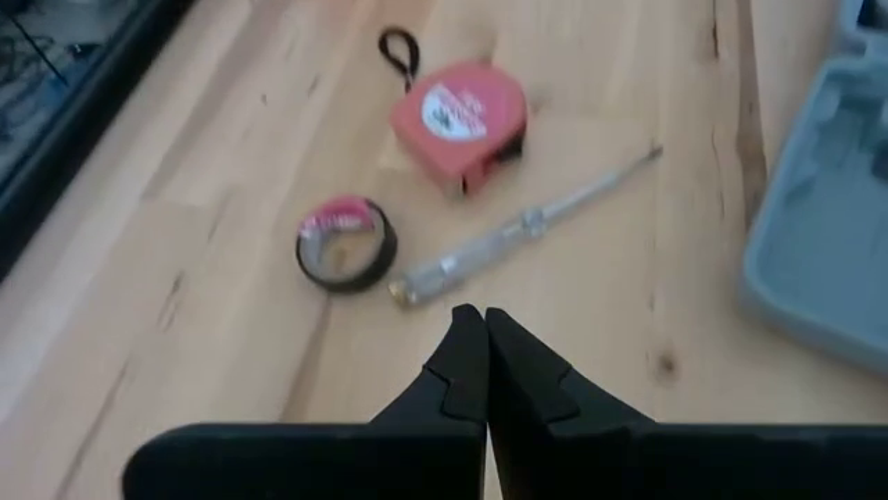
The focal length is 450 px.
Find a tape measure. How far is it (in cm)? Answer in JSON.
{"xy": [458, 120], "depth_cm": 20.7}
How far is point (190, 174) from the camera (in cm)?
24.7
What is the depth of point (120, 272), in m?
0.225
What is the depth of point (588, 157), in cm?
21.0
